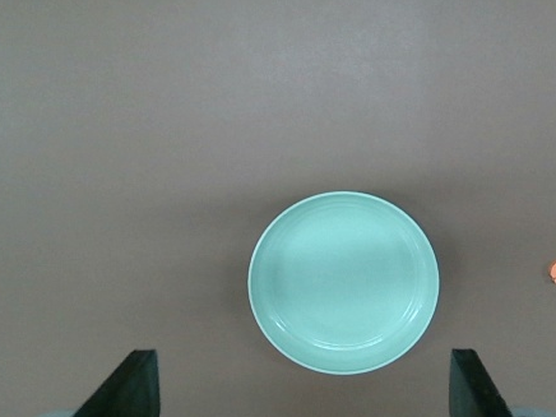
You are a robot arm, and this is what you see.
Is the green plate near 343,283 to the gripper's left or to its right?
In the photo, the green plate near 343,283 is found to the right of the gripper.
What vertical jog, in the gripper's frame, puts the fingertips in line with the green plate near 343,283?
The TCP, moving up or down in the tool frame to center on the green plate near 343,283, needs to go 88 mm down.
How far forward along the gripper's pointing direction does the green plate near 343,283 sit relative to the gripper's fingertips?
Moving straight along its axis, the tool tip reaches the level of the green plate near 343,283 after 361 mm.
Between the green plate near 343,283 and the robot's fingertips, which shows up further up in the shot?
In the shot, the green plate near 343,283 appears further up.
